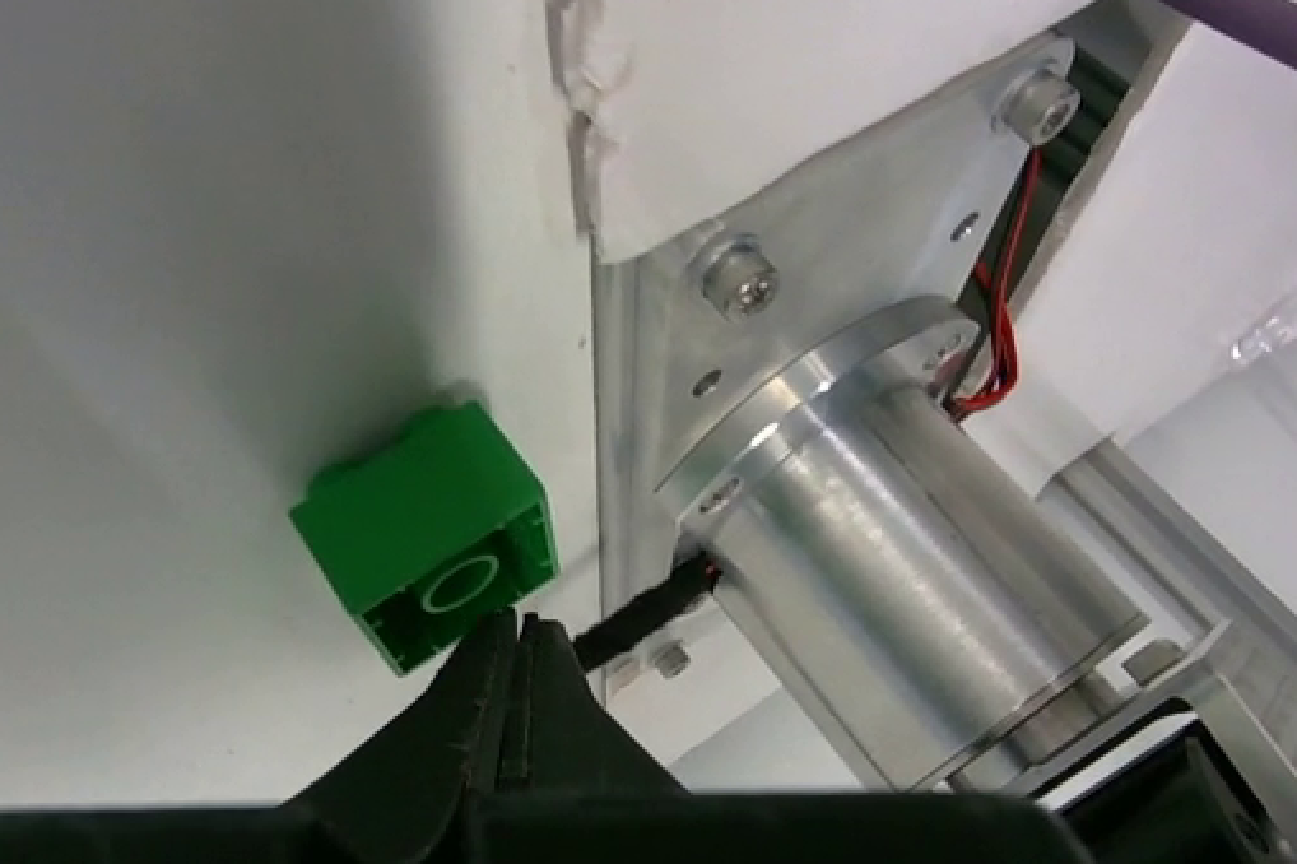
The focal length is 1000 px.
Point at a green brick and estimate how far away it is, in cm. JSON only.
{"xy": [431, 531], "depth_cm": 13.7}
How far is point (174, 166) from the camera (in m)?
0.09
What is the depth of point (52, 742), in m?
0.16
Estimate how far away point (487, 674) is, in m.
0.12
